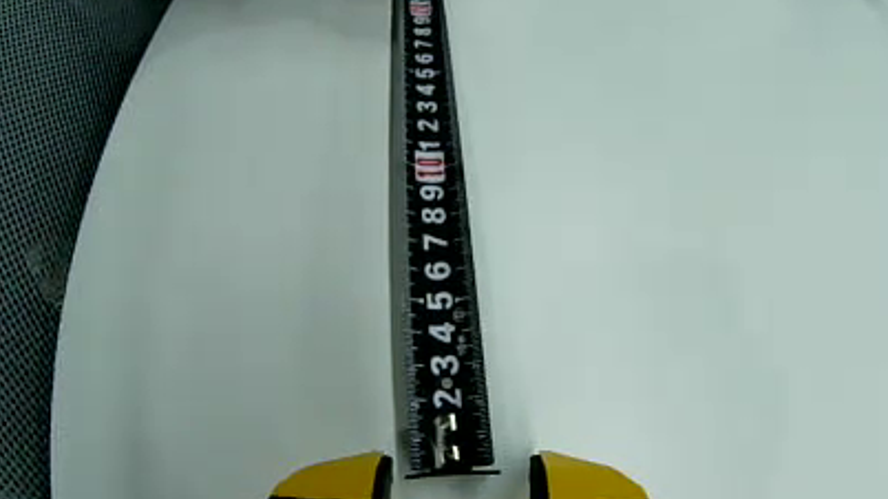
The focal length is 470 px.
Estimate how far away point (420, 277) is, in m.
0.144
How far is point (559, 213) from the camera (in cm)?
17.2
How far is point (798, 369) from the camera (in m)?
0.143
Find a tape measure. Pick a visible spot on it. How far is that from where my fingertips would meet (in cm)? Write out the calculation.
Where the fingertips would meet: at (473, 438), depth ≈ 12.5 cm
Tape measure: at (434, 259), depth ≈ 14.7 cm
Forward = object depth - fingertip depth = 14.7 - 12.5 = 2.2 cm
Right of the fingertips ≈ -1.2 cm
Down from the fingertips ≈ -5.1 cm
Straight-line distance = sqrt(forward^2 + right^2 + down^2) = sqrt(2.2^2 + (-1.2)^2 + (-5.1)^2) = 5.7 cm
